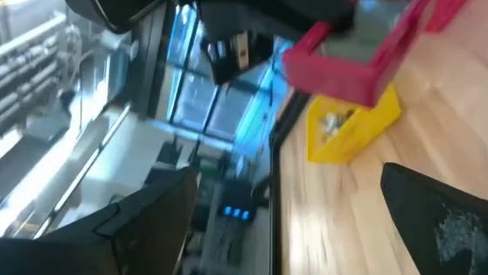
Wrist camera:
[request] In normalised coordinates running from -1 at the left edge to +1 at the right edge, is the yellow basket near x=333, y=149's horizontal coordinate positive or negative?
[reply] positive
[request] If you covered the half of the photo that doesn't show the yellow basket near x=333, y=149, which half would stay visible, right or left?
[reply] right
